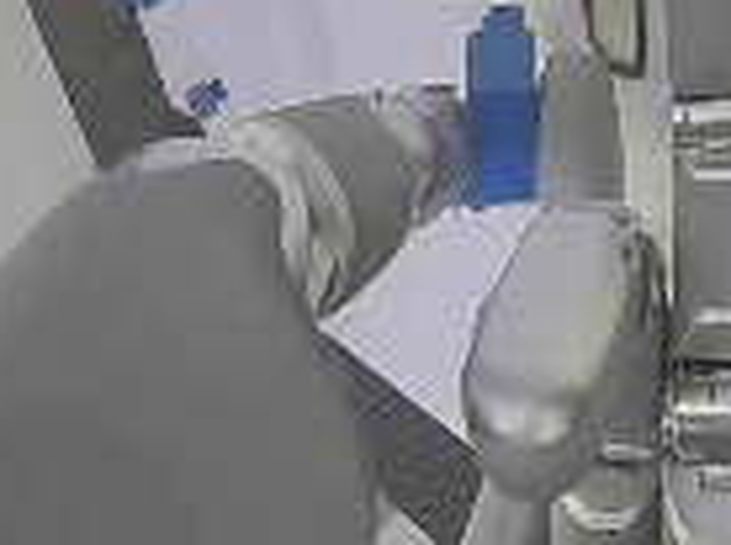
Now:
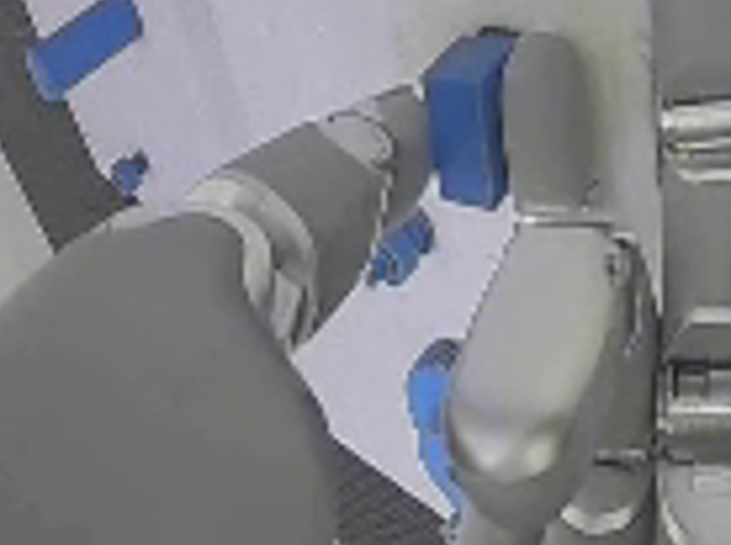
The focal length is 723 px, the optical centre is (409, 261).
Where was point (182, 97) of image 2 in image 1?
[268, 21]
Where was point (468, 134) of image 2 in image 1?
moved
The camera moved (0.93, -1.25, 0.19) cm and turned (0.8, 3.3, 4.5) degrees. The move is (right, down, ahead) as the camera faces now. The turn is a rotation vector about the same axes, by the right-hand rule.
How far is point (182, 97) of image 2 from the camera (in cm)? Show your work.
Match in image 1: (268, 21)
Lens distortion: too large to triangulate
Depth by eye ≈ 22.5 cm
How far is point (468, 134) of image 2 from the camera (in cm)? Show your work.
Match in image 1: it moved, so can't triangulate
Depth by eye ≈ 11.6 cm
